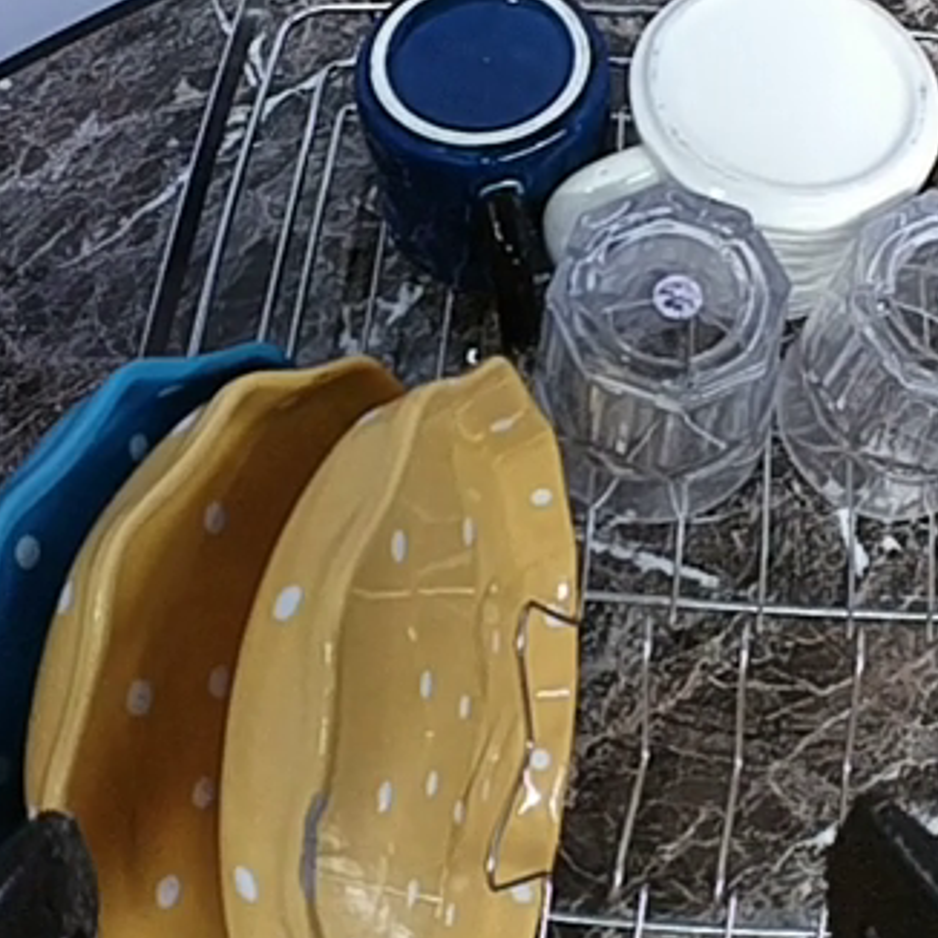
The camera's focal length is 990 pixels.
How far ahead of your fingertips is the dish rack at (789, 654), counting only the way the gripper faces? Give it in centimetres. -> 18.9 cm.
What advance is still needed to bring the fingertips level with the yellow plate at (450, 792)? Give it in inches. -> 4.5 in.
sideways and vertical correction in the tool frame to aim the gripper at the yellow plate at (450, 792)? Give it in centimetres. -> 0.1 cm to the left, 12.4 cm down.
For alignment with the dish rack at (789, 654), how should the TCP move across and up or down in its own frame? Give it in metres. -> 0.119 m to the right, 0.145 m down.
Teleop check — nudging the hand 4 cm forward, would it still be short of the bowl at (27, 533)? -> Yep.
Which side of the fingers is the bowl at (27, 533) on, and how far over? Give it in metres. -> 0.084 m to the left.
